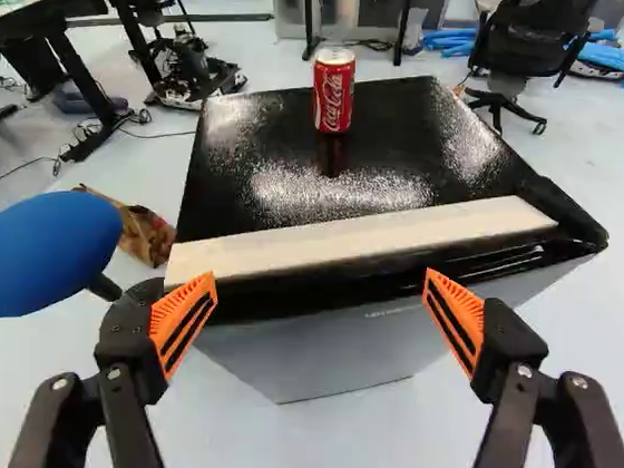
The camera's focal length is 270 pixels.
<question>depth from camera for the red can
[a] 0.194 m [b] 0.343 m</question>
<answer>[b]</answer>
<question>depth from camera for the brown bag
[a] 2.232 m [b] 4.868 m [c] 1.024 m</question>
<answer>[c]</answer>
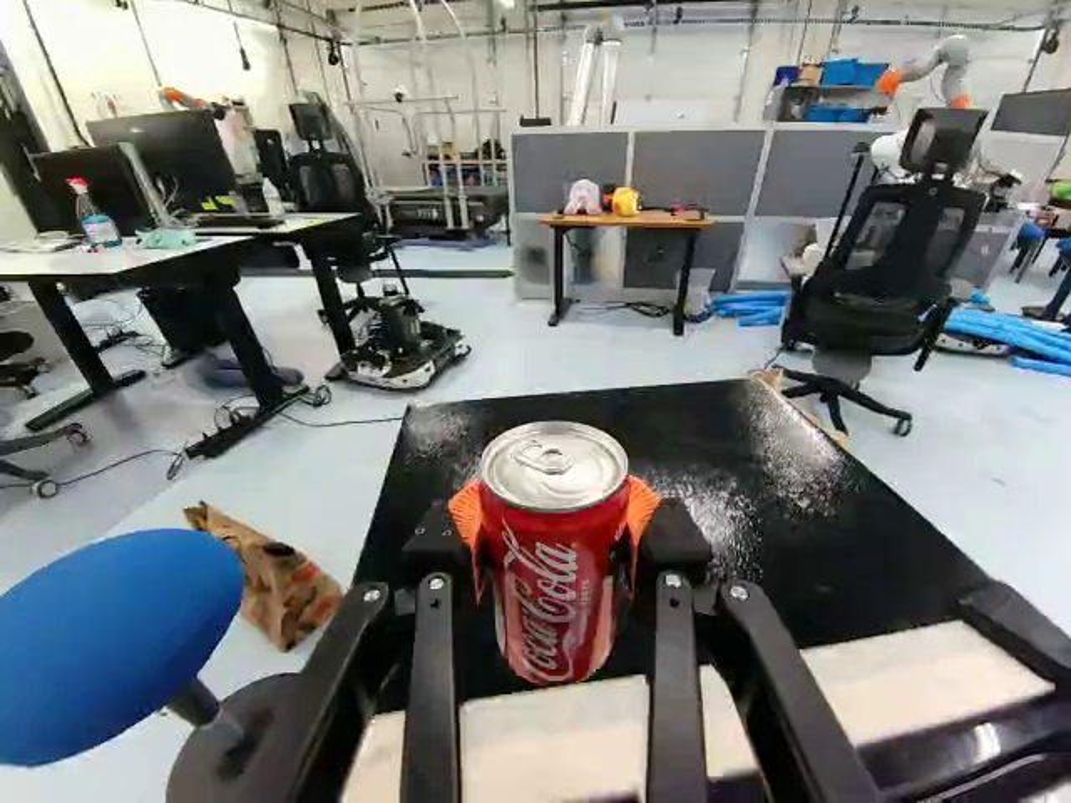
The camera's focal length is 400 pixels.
<question>depth from camera for the brown bag
[a] 1.665 m [b] 0.934 m [c] 2.965 m [d] 5.282 m</question>
<answer>[b]</answer>
<question>depth from camera for the can
[a] 0.108 m [b] 0.153 m [c] 0.077 m [d] 0.054 m</question>
<answer>[b]</answer>
